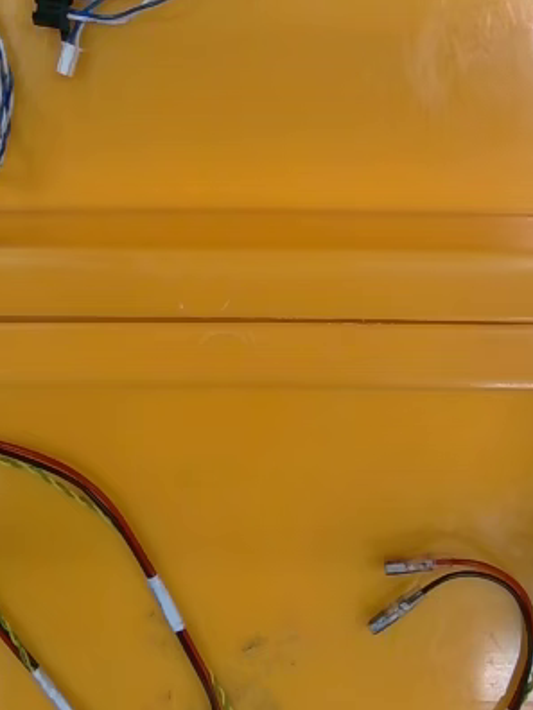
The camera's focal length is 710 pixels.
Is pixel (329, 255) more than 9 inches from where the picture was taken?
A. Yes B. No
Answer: B.
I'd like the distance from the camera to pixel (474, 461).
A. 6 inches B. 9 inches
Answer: B.
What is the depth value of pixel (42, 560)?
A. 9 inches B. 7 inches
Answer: A.
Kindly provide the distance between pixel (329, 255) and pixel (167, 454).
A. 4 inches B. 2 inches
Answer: A.
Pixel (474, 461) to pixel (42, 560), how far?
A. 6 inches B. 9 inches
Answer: A.
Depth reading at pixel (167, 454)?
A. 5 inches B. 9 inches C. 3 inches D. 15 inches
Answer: B.
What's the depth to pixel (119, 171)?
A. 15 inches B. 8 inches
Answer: B.
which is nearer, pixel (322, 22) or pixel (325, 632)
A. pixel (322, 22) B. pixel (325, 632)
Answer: A.
